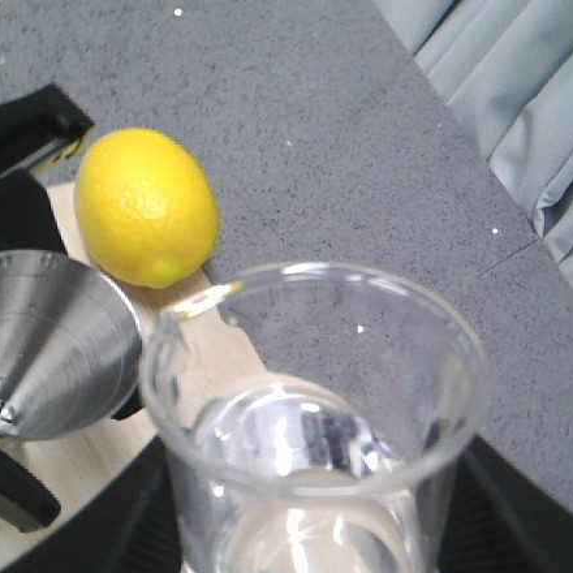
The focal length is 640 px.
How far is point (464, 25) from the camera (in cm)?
55.2
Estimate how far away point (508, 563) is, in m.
0.077
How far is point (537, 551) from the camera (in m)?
0.073
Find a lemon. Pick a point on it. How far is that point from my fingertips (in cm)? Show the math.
Where the fingertips would meet: pixel (317, 472), depth ≈ 11.7 cm
Lemon: pixel (145, 205), depth ≈ 28.1 cm
Ahead = object depth - fingertip depth = 28.1 - 11.7 = 16.4 cm
Right of the fingertips ≈ -7.5 cm
Down from the fingertips ≈ -7.3 cm
Distance = √(ahead² + right² + down²) = √(16.4² + (-7.5)² + (-7.3)²) = 19.5 cm
